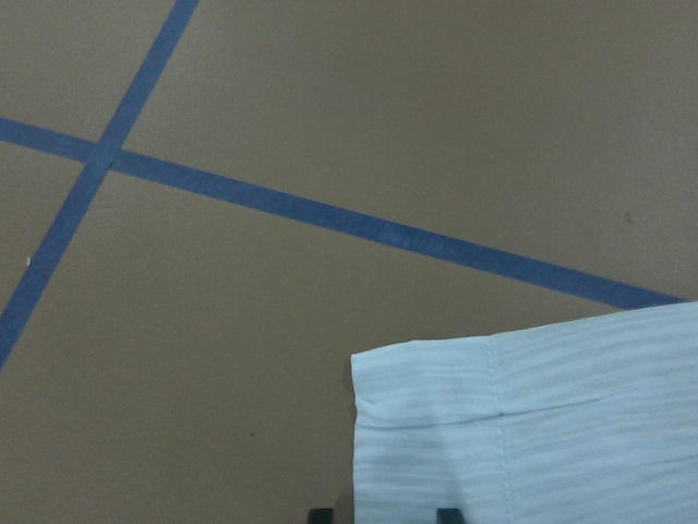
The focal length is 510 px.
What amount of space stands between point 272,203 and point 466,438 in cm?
11.2

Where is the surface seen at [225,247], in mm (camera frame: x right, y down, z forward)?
(-48, -7, 194)

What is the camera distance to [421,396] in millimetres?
172

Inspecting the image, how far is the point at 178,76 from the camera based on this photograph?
0.729 ft

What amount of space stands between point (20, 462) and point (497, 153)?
0.207m

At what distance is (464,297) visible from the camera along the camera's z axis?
18.7 cm

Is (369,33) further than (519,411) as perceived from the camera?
Yes

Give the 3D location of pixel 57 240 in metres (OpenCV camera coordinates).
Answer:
(-0.112, -0.009, 0.194)

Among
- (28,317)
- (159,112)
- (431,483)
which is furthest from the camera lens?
(159,112)

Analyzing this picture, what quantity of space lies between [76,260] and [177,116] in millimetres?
72

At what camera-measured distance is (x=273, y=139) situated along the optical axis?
0.211m

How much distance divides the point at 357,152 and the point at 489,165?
0.054 m

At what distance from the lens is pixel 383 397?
0.566 feet

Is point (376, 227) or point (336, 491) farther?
point (376, 227)

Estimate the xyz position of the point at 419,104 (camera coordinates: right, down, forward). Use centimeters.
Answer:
(3.0, -6.9, 21.8)

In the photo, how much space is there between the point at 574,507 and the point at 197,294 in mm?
145

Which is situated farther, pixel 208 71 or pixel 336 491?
pixel 208 71

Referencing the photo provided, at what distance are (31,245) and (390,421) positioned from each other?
15.0 cm

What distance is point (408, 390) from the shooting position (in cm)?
17.3

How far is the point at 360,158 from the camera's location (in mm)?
208

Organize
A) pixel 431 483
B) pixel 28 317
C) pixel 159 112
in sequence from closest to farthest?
pixel 431 483 → pixel 28 317 → pixel 159 112

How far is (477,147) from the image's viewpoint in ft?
0.689

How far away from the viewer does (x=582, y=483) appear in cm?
16.3
